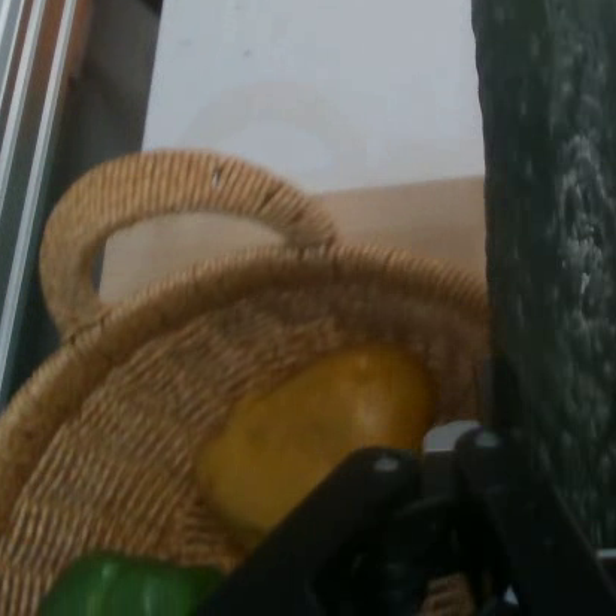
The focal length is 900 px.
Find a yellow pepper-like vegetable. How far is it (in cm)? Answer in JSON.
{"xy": [363, 396], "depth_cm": 31.6}
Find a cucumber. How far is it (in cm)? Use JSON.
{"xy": [555, 45], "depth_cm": 16.7}
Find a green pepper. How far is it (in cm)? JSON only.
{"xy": [105, 582], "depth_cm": 29.8}
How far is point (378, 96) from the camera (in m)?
0.412
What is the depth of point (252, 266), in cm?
31.0
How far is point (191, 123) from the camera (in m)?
0.440
